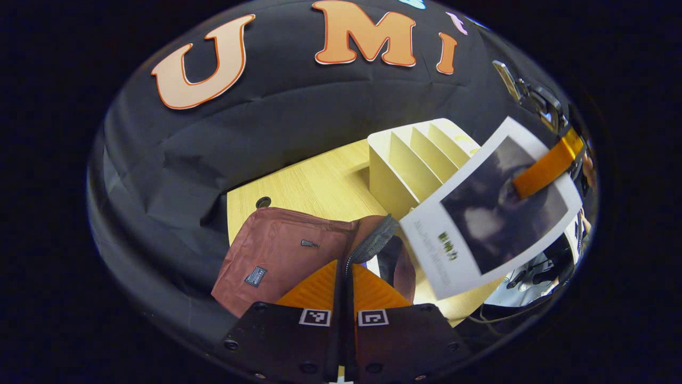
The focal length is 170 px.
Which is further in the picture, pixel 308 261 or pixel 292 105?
pixel 292 105

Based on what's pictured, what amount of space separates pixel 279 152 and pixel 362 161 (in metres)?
0.295

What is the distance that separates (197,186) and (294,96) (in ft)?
1.513

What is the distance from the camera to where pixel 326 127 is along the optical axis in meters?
0.533

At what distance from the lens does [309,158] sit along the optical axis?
2.122ft

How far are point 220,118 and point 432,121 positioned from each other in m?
0.643

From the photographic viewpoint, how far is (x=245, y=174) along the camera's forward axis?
528mm

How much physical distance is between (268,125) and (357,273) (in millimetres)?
486

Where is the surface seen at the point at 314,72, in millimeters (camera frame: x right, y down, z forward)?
(-67, -368, 338)

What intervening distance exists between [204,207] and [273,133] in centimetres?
36.9

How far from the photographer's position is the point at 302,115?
454mm

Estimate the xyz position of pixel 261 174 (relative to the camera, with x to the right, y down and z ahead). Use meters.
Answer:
(-0.286, -0.085, 0.575)

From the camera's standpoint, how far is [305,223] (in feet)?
1.104

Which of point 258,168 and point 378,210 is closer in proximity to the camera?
point 378,210

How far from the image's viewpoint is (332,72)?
35.5 cm

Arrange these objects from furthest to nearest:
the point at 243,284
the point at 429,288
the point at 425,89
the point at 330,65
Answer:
the point at 425,89
the point at 330,65
the point at 429,288
the point at 243,284

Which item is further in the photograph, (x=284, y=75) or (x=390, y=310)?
(x=284, y=75)

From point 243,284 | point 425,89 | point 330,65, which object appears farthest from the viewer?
point 425,89

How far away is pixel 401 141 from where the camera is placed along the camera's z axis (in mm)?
388

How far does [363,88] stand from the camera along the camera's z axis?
442 millimetres

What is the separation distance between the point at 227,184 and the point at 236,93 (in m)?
0.366

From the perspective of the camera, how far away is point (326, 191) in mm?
525

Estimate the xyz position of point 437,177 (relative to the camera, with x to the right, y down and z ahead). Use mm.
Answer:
(213, -44, 327)
